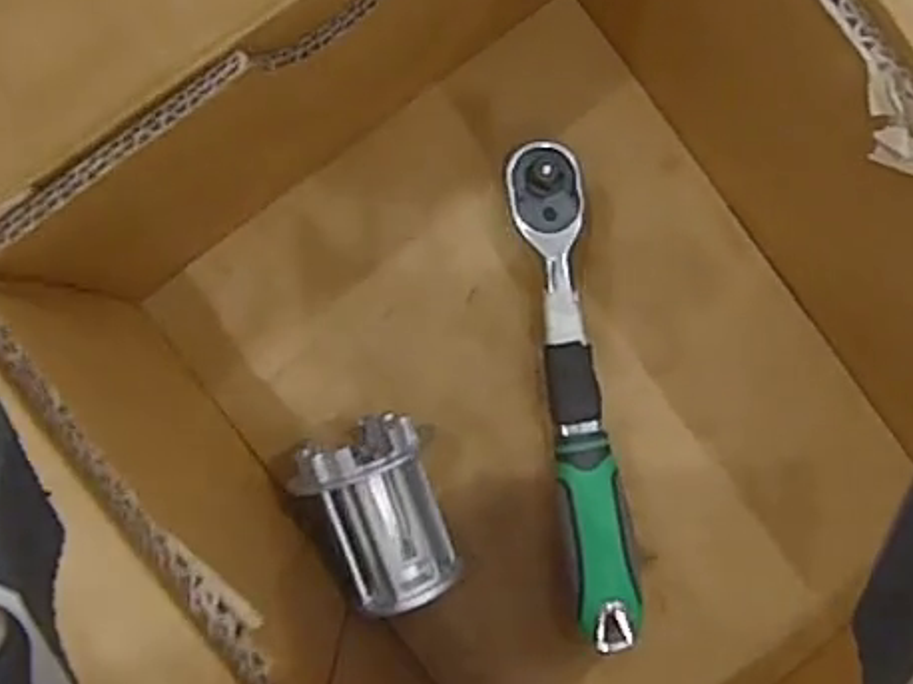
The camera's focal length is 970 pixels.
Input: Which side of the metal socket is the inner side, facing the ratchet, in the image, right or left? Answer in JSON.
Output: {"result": "right"}
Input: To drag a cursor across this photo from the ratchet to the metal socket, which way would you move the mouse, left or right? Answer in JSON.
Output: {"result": "left"}
